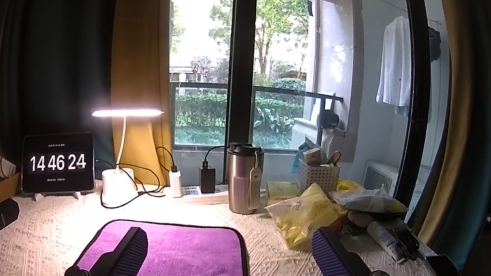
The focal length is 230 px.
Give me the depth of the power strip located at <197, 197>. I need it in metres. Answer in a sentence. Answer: The z-distance from the camera to the power strip located at <197, 197> is 0.596 m.
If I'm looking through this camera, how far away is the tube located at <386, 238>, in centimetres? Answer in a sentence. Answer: The camera sees the tube located at <386, 238> at a depth of 38.8 cm.
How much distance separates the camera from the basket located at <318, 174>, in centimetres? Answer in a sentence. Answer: The distance between the lens and the basket located at <318, 174> is 57.6 cm.
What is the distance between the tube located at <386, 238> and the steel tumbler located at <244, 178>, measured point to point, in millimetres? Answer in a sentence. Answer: In the real scene, the tube located at <386, 238> and the steel tumbler located at <244, 178> are separated by 355 mm, point to point.
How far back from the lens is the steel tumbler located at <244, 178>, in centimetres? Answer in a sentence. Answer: The range from the camera to the steel tumbler located at <244, 178> is 53.3 cm.
